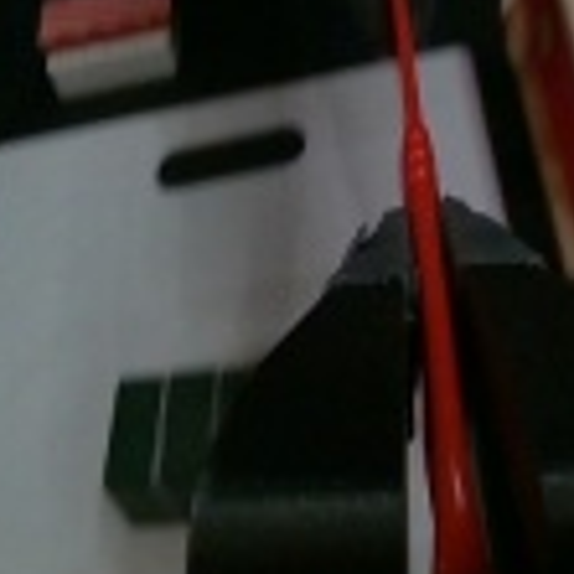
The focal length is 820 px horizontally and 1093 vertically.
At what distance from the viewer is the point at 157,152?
477 millimetres

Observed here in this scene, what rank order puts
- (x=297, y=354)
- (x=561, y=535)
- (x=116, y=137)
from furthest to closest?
(x=116, y=137), (x=297, y=354), (x=561, y=535)

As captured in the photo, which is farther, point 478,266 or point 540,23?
point 540,23

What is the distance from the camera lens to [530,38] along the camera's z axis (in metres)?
0.42

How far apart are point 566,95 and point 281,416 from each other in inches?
12.57

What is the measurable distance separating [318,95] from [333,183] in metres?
0.05

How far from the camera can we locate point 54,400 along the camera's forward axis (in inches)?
16.44

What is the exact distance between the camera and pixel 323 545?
74 mm

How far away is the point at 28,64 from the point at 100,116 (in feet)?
0.22

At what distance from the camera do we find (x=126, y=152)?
481mm

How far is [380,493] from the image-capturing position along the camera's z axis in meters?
0.07

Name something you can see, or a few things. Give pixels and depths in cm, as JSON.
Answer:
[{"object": "dark block", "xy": [183, 431], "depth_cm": 35.6}]

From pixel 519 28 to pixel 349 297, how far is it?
0.37 metres

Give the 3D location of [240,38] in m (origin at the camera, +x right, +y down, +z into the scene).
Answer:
(-0.029, -0.116, 0.506)

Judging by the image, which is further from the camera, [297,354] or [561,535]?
[297,354]

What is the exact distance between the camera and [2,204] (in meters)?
0.48

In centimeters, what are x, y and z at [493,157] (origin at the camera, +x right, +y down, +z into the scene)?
(11.3, -5.2, 43.1)

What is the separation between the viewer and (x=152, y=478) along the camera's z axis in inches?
13.80
